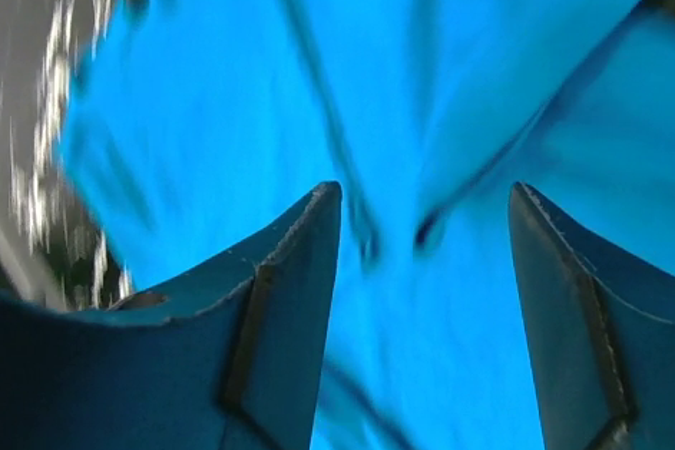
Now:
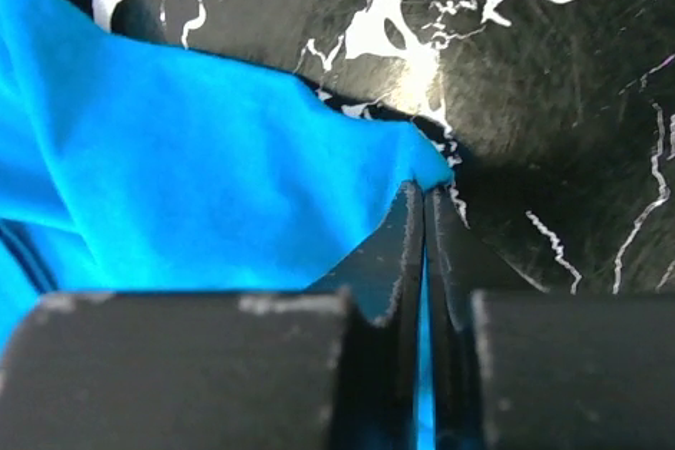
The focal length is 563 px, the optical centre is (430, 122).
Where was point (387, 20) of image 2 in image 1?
out of view
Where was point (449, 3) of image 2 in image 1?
out of view
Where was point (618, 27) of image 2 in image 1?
out of view
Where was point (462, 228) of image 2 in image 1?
on the gripper
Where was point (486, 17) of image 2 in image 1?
out of view
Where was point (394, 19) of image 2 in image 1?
out of view
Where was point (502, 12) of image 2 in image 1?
out of view
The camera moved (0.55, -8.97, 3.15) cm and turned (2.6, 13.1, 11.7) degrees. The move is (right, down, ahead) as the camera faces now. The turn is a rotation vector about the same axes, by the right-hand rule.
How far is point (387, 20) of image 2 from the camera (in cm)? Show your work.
Same point in image 1: out of view, so can't triangulate
Depth ~ 15.1 cm
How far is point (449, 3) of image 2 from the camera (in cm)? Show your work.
Same point in image 1: out of view, so can't triangulate
Depth ~ 14.5 cm
